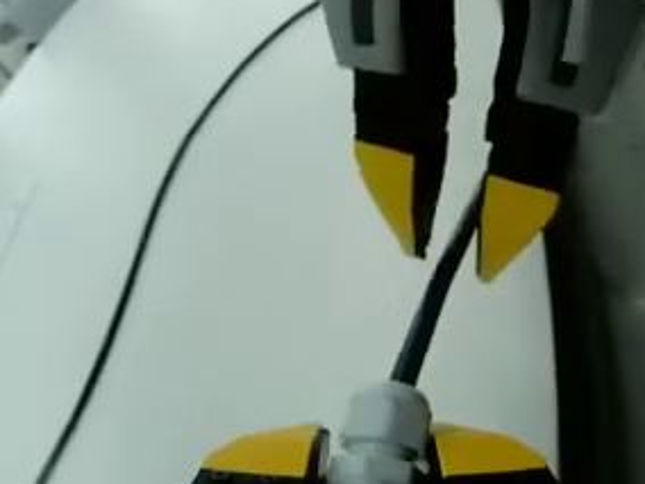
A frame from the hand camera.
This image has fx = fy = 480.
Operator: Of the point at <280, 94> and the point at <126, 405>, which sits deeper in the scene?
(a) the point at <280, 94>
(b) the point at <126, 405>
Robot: (a)
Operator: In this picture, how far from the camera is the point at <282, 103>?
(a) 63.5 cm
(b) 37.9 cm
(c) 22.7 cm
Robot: (b)
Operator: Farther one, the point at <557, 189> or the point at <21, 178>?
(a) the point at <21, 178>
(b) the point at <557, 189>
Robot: (a)
